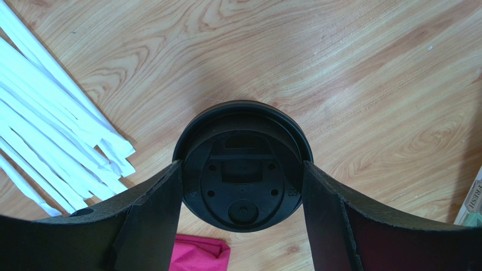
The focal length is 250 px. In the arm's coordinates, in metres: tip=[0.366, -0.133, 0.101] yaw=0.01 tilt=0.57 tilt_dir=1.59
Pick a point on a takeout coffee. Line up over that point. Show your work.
Takeout coffee: pixel (242, 164)
Going straight down, the gripper lands at: (243, 168)
Offset right in the picture ≈ 0.000 m
Offset up in the picture ≈ 0.007 m
Picture right, in the arm's axes = (cos(yaw), sin(yaw)) = (cos(0.01), sin(0.01)) = (1.000, 0.010)
Picture up, in the arm's axes = (-sin(yaw), cos(yaw)) = (-0.010, 1.000)
Move = offset right × picture right + offset up × picture up = 0.000 × (1.000, 0.010) + 0.007 × (-0.010, 1.000) = (0.000, 0.007) m
Goal = tip + move = (0.366, -0.133) + (0.000, 0.007) = (0.366, -0.126) m
Distance to move = √(0.000² + 0.007²) = 0.007 m
Lined up to begin with (within 0.02 m)? 0.007 < 0.02, so yes
